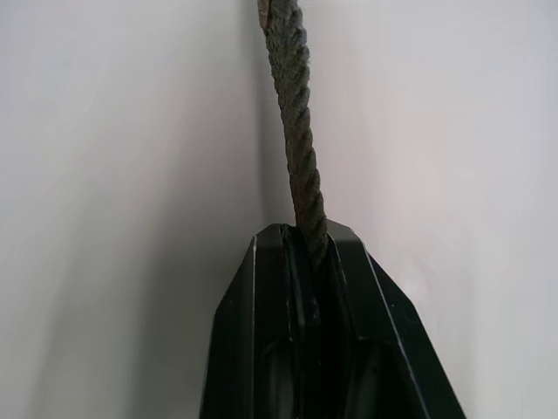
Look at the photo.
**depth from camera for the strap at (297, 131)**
Approx. 7.8 centimetres

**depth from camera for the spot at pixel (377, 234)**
Approx. 10.7 centimetres

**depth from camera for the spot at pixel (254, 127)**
Approx. 10.8 centimetres

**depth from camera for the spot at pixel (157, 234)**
Approx. 9.7 centimetres

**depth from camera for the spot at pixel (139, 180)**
Approx. 10.1 centimetres

